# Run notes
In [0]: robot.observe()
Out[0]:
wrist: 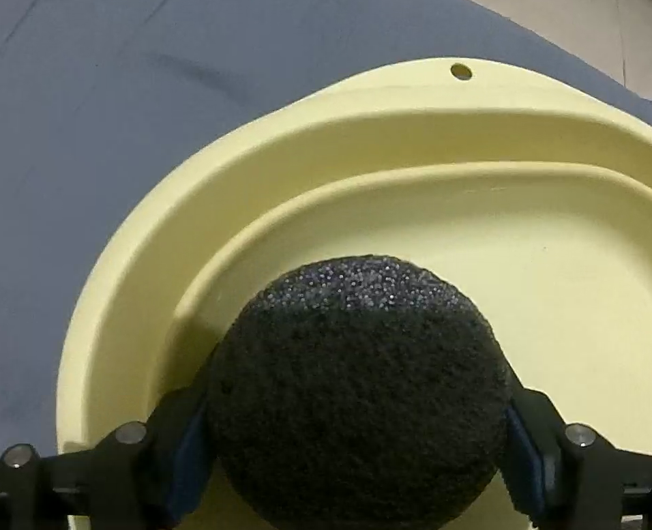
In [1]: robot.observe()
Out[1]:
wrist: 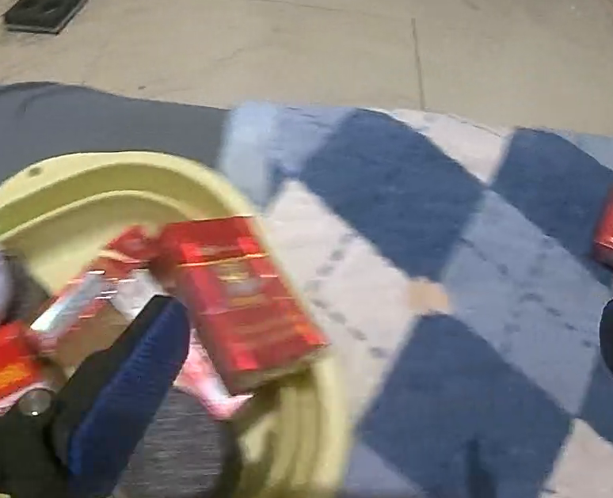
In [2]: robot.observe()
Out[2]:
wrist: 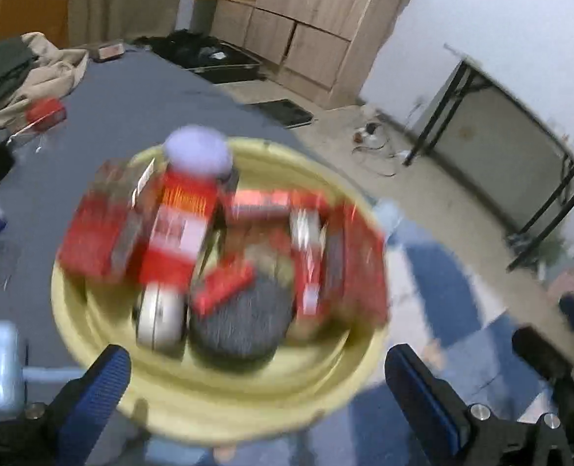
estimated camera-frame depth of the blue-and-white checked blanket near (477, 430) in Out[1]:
0.261 m
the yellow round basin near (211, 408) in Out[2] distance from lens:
0.147 m
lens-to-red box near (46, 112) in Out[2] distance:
0.289 m
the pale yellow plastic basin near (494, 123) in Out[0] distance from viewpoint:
0.113 m
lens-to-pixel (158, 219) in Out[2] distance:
0.205 m
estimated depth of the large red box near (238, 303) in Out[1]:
0.232 m
